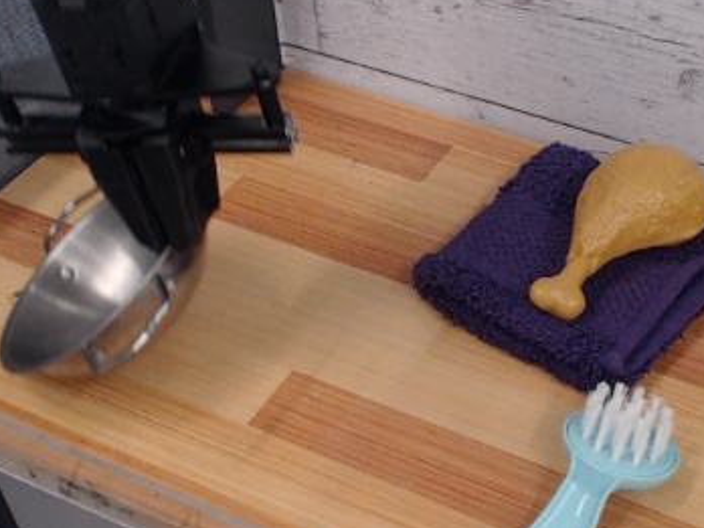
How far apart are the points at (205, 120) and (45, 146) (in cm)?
5.8
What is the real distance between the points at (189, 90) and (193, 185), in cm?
3.5
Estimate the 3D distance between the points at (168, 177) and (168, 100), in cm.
2.8
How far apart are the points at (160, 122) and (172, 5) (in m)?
0.037
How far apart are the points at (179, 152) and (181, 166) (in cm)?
0.6
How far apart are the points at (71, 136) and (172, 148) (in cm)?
3.5
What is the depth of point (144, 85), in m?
0.378
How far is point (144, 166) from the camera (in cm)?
42.1
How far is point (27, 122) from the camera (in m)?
0.410
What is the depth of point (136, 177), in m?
0.413
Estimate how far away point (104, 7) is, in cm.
35.9
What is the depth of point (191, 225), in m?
0.416
